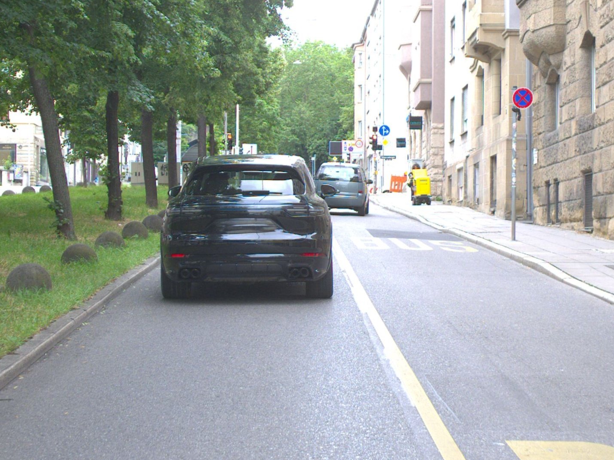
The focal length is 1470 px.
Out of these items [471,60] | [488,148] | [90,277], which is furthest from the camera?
[471,60]

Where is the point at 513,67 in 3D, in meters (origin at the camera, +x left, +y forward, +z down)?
(-6.06, 43.26, -4.74)

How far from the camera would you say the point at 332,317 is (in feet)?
50.5

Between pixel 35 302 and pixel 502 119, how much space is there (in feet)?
106

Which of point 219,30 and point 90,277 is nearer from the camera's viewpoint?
point 90,277

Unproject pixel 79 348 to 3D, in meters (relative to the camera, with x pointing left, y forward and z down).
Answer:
(1.98, 12.86, 1.02)

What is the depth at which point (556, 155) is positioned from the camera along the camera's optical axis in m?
35.6

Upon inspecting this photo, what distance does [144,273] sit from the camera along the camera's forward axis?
1985 centimetres

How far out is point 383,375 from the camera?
11.2m

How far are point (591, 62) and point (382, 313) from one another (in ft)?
56.1

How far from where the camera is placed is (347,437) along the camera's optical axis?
28.9ft

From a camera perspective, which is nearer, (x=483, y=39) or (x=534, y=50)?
(x=534, y=50)

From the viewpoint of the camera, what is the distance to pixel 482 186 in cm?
4970

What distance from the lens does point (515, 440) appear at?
28.5 ft

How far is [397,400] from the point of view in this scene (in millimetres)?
10116

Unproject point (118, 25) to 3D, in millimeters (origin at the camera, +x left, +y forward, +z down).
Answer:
(3468, 27110, -3745)

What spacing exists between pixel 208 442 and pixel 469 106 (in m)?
46.3

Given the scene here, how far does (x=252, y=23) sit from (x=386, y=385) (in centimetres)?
2928

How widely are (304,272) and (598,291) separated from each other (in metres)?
4.51

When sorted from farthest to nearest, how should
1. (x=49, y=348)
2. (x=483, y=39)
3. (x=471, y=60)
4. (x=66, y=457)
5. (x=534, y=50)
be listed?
1. (x=471, y=60)
2. (x=483, y=39)
3. (x=534, y=50)
4. (x=49, y=348)
5. (x=66, y=457)

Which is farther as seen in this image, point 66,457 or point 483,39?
point 483,39

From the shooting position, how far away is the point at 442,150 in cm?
6481

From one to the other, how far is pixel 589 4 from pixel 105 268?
1611 centimetres
